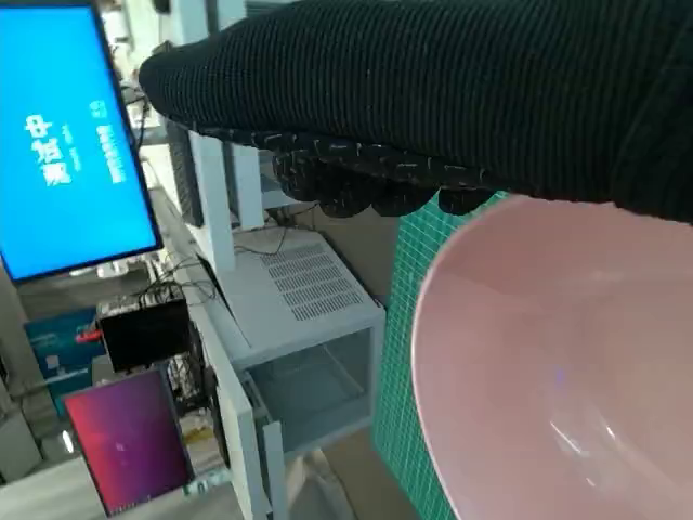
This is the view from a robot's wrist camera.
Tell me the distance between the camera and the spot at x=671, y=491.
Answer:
Roughly 162 mm
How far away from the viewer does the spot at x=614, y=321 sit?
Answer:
Roughly 170 mm
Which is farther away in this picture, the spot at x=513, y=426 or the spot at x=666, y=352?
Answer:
The spot at x=513, y=426
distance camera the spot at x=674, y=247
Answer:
Roughly 136 mm
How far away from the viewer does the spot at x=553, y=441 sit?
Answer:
Roughly 194 mm
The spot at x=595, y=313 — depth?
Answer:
Roughly 174 mm
